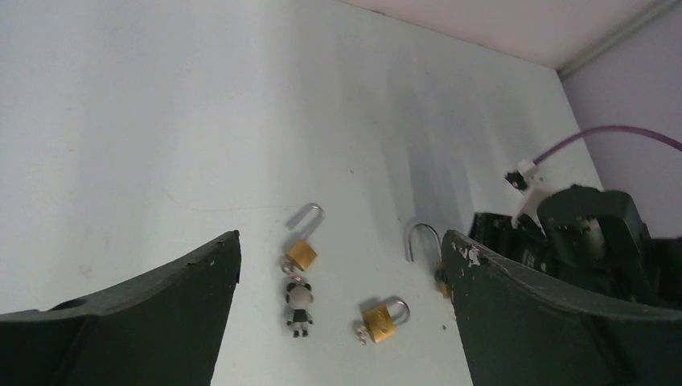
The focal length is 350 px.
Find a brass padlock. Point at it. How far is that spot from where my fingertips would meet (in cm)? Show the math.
Where the fingertips would meet: pixel (339, 237), depth ≈ 14.9 cm
Brass padlock: pixel (380, 323), depth ≈ 41.4 cm
Forward = object depth − fingertip depth = 41.4 − 14.9 = 26.5 cm
Right of the fingertips ≈ 4.5 cm
Down from the fingertips ≈ 13.7 cm
Total distance = √(forward² + right² + down²) = √(26.5² + 4.5² + 13.7²) = 30.2 cm
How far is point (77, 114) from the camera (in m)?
0.365
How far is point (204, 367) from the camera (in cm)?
10.9
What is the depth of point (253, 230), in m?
0.402
